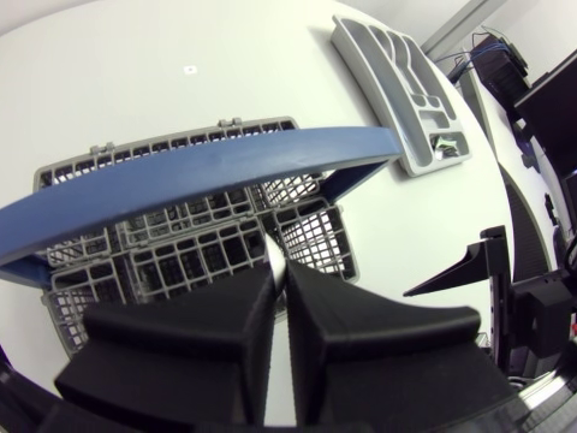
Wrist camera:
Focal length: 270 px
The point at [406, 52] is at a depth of 52.9 cm.
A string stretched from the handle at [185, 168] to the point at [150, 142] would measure 12.4 cm.
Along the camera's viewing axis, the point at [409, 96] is 45.1 cm out.
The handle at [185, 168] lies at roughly 7.4 cm from the camera.
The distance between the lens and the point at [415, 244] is 40.8 cm.
